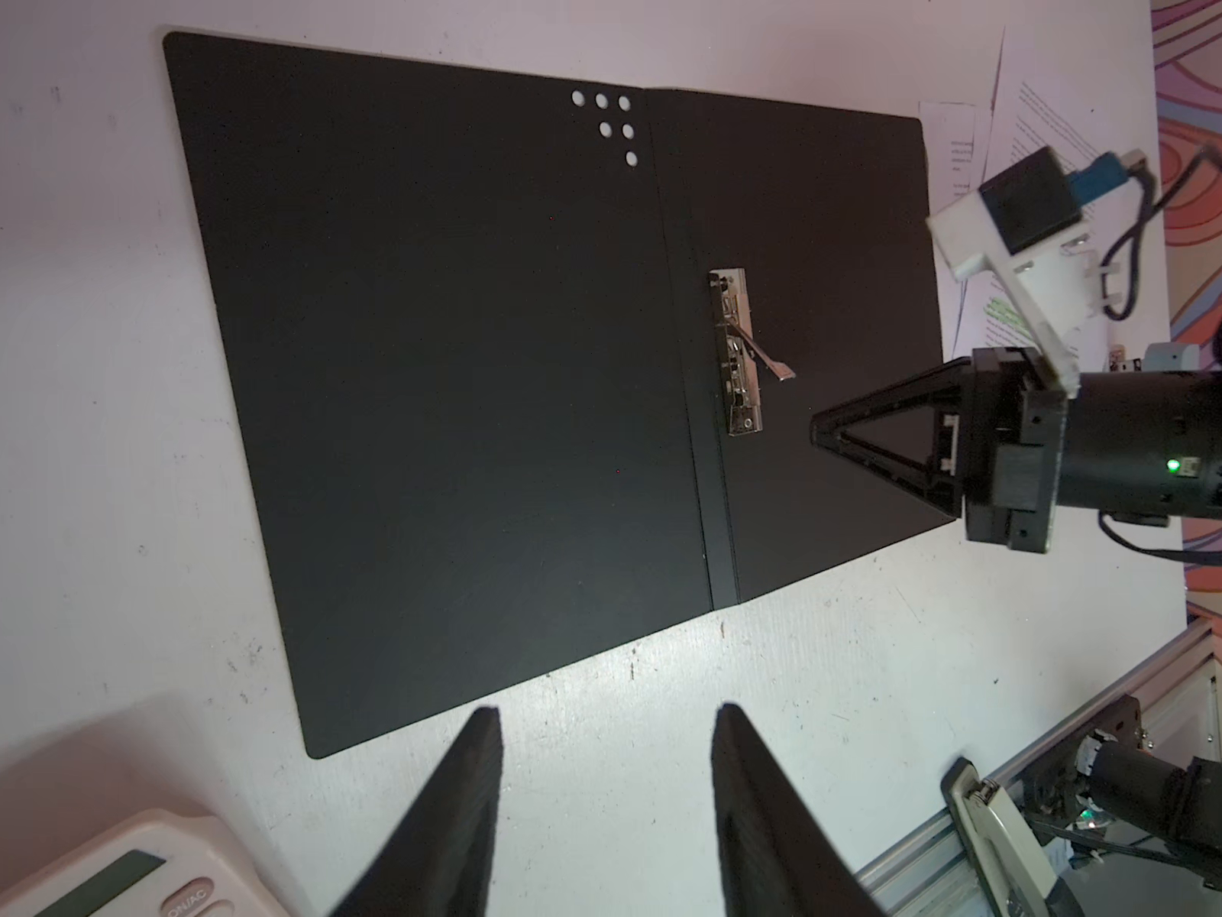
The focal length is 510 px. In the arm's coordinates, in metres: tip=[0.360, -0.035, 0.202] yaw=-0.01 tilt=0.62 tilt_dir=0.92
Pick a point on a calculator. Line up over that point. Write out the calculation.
Calculator: pixel (169, 864)
Where the gripper would land: (451, 561)
Error right in the picture ≈ -0.109 m
Error up in the picture ≈ -0.096 m
Picture right, in the arm's axes = (cos(yaw), sin(yaw)) = (cos(-0.01), sin(-0.01)) = (1.000, -0.010)
Picture up, in the arm's axes = (-sin(yaw), cos(yaw)) = (0.010, 1.000)
Move = error right * picture right + error up * picture up = -0.109 * (1.000, -0.010) + (-0.096) * (0.010, 1.000) = (-0.110, -0.095) m
Target = tip + move = (0.360, -0.035) + (-0.110, -0.095) = (0.250, -0.130) m
Distance to move = sqrt((-0.110)^2 + (-0.095)^2) = 0.145 m
Lined up before moving (within 0.02 m)? 0.145 >= 0.02, so no
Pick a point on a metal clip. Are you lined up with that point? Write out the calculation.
Metal clip: pixel (740, 348)
Where the gripper would land: (451, 561)
Error right in the picture ≈ 0.186 m
Error up in the picture ≈ 0.119 m
Picture right, in the arm's axes = (cos(yaw), sin(yaw)) = (cos(-0.01), sin(-0.01)) = (1.000, -0.010)
Picture up, in the arm's axes = (-sin(yaw), cos(yaw)) = (0.010, 1.000)
Move = error right * picture right + error up * picture up = 0.186 * (1.000, -0.010) + 0.119 * (0.010, 1.000) = (0.187, 0.117) m
Target = tip + move = (0.360, -0.035) + (0.187, 0.117) = (0.547, 0.082) m
Distance to move = sqrt(0.187^2 + 0.117^2) = 0.221 m
Lined up (within 0.02 m)? 0.221 >= 0.02, so no
